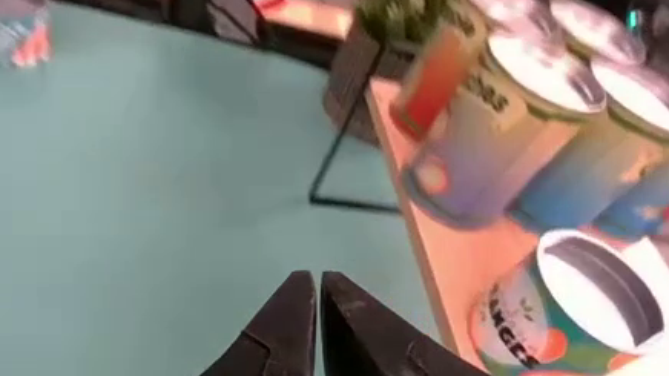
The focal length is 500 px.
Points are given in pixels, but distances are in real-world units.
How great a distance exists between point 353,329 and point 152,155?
1.409 ft

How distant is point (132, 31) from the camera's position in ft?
1.93

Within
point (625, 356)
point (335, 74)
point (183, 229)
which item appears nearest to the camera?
point (625, 356)

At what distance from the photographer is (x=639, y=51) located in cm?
35.1

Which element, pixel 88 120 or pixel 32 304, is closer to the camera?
pixel 32 304

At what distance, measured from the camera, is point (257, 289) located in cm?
40.6

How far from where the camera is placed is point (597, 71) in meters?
0.30

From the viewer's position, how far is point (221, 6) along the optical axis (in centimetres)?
60.6

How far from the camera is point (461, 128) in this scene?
0.28 meters

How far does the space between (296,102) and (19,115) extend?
0.30 metres

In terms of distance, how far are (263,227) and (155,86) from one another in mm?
213

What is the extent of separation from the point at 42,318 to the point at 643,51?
446mm

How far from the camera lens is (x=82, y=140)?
0.45 meters

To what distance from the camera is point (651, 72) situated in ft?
1.07

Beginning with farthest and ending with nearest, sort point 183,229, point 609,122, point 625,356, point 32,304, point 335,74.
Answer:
point 335,74 → point 183,229 → point 32,304 → point 609,122 → point 625,356

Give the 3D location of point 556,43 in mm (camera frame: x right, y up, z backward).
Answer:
(131, 86, -318)

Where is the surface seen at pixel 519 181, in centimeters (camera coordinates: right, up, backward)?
(10.3, 0.3, -29.5)

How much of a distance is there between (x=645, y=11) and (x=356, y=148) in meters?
3.46

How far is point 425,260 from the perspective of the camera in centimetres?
29.9

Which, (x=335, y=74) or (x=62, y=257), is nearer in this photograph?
(x=62, y=257)

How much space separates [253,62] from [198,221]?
27.5cm

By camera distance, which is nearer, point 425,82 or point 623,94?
point 623,94

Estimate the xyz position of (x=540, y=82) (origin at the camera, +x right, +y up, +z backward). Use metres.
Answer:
(0.102, 0.053, -0.263)
